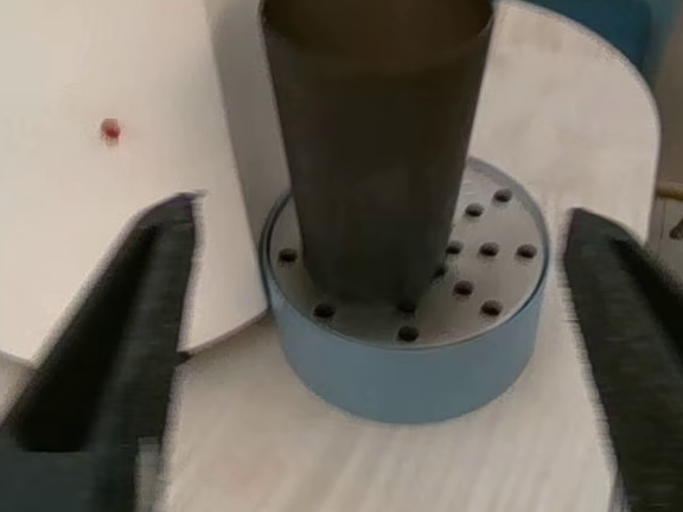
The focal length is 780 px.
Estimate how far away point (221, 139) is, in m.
0.303
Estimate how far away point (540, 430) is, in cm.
32.8
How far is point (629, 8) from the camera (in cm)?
110.2
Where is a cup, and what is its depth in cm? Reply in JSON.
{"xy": [372, 20], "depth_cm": 29.6}
